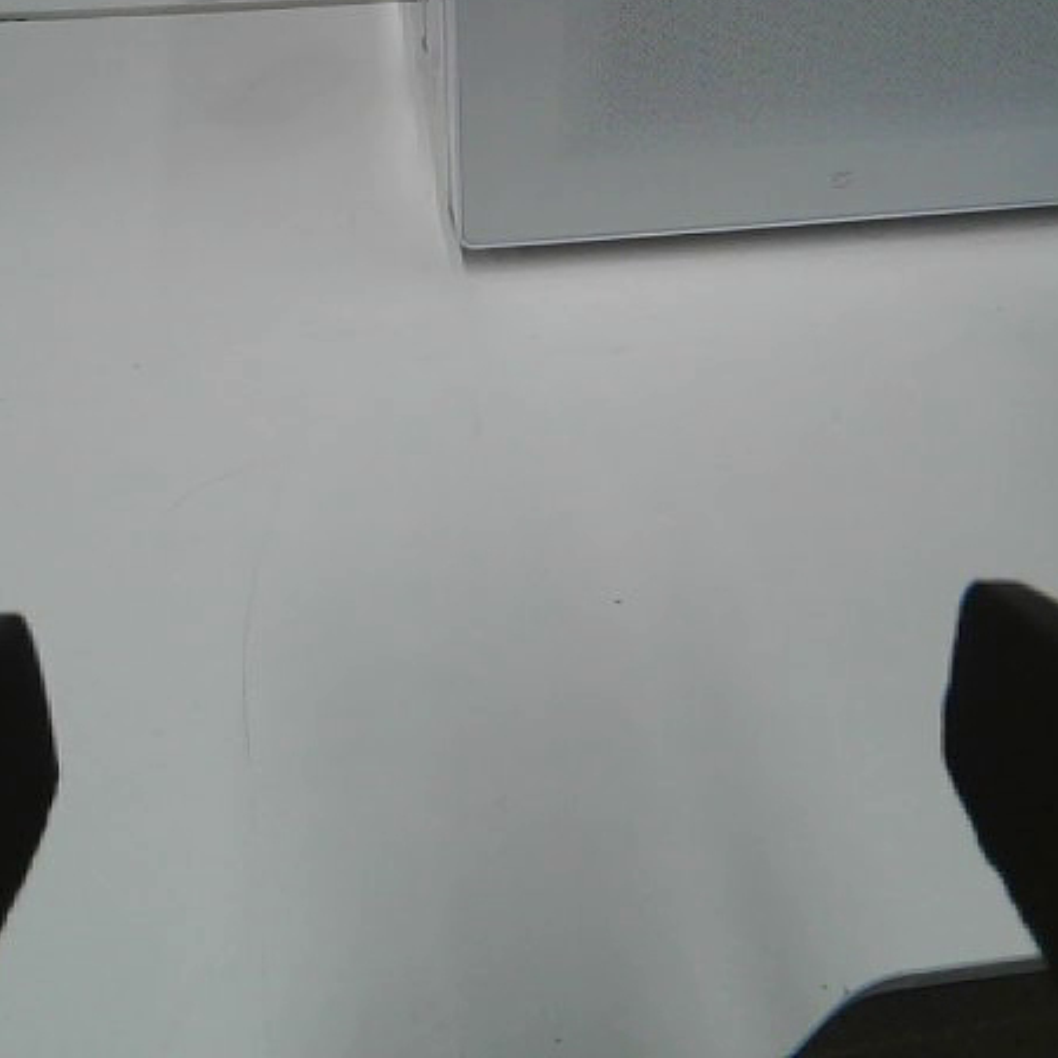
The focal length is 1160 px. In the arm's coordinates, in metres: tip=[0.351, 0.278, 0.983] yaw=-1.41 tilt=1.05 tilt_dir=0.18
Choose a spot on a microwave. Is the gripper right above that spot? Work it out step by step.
Microwave: pixel (639, 81)
Where the gripper would land: below the picture
Gap right in the picture ≈ 0.056 m
Gap up in the picture ≈ 0.373 m
Picture right, in the arm's axes = (cos(yaw), sin(yaw)) = (cos(-1.41), sin(-1.41)) = (0.160, -0.987)
Picture up, in the arm's axes = (-sin(yaw), cos(yaw)) = (0.987, 0.160)
Move = gap right × picture right + gap up × picture up = 0.056 × (0.160, -0.987) + 0.373 × (0.987, 0.160) = (0.377, 0.004) m
Goal = tip + move = (0.351, 0.278) + (0.377, 0.004) = (0.728, 0.282) m
Distance to move = √(0.377² + 0.004²) = 0.377 m
Lined up (within 0.02 m)? 0.377 ≥ 0.02, so no
